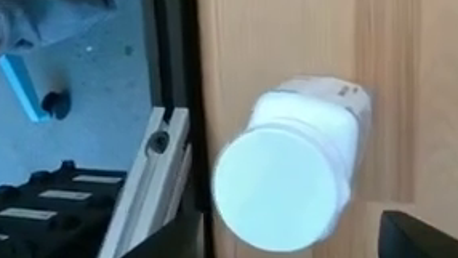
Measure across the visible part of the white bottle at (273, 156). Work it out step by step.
True span ≈ 3.7 cm
Edges: (229, 144), (351, 178)
Span in the image = √((351 − 229)² + (178 − 144)²) = 127 px
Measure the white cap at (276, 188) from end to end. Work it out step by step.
True span ≈ 3.8 cm
Edges: (233, 140), (320, 239)
Span in the image = √((320 − 233)² + (239 − 140)²) = 132 px
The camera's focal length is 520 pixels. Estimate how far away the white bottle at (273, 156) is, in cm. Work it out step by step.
Distance = focal length × true span ÷ span in the image = 520 × 3.7 ÷ 127 = 15.1 cm
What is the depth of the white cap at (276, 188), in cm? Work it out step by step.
Distance = focal length × true span ÷ span in the image = 520 × 3.8 ÷ 132 = 15.0 cm
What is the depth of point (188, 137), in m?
0.252
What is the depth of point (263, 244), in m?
0.159
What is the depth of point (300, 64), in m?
0.230
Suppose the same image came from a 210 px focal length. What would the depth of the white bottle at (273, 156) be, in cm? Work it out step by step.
Distance = focal length × true span ÷ span in the image = 210 × 3.7 ÷ 127 = 6.1 cm
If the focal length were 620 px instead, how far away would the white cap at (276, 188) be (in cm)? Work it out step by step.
Distance = focal length × true span ÷ span in the image = 620 × 3.8 ÷ 132 = 17.8 cm
